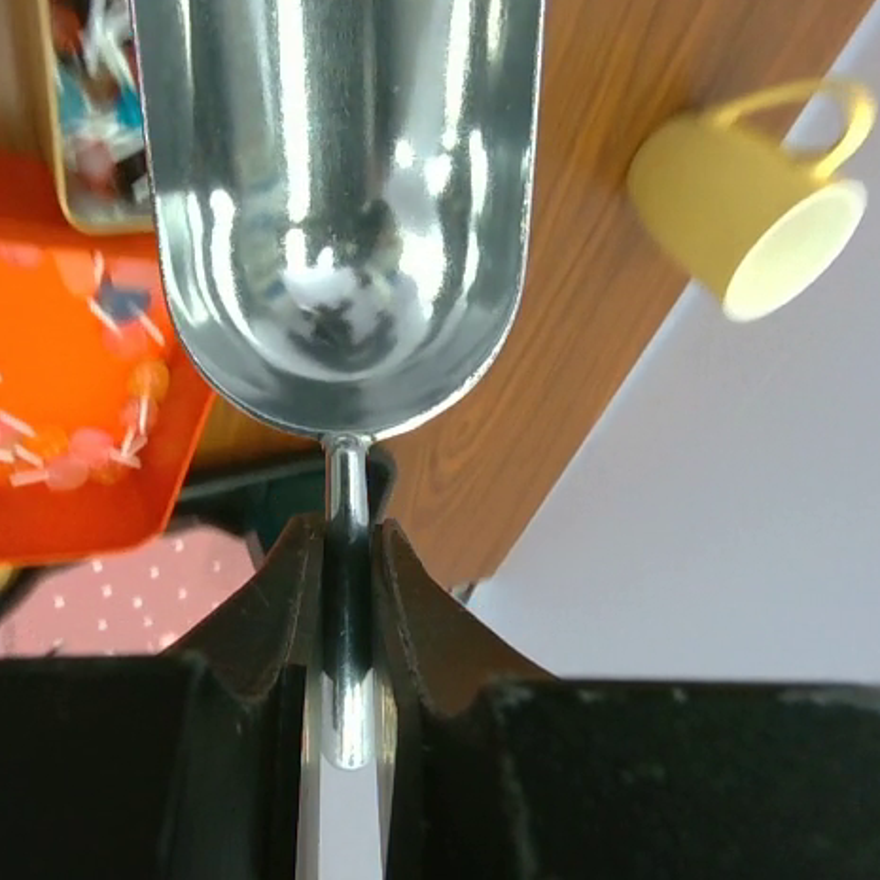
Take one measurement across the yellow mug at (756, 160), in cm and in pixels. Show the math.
True span ≈ 10.4 cm
Opposite edges: (707, 110), (841, 248)
Span in the image = √((841 − 707)² + (248 − 110)²) = 192 px
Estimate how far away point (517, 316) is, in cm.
49.7
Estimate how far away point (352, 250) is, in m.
0.122
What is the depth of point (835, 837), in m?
0.030
